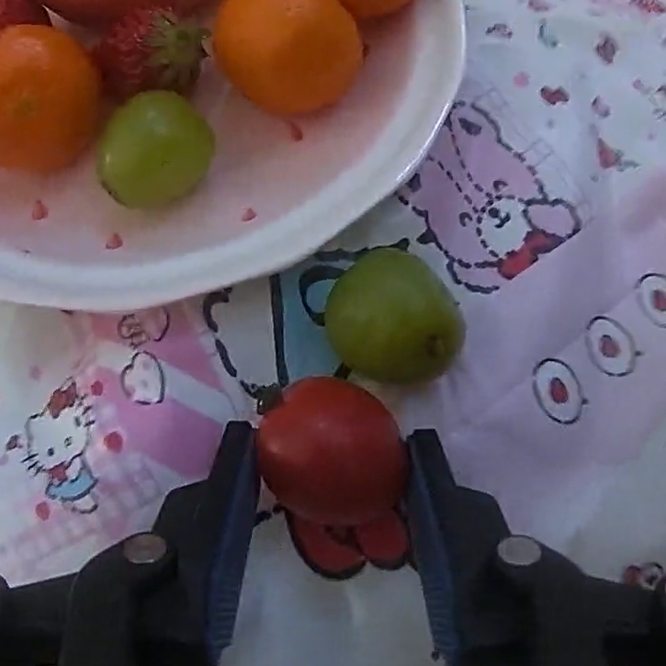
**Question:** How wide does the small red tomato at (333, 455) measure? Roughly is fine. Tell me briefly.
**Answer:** Around 3 centimeters, I'd say.

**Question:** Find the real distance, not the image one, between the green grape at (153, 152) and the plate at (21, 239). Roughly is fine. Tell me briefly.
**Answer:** Close to 5 centimeters.

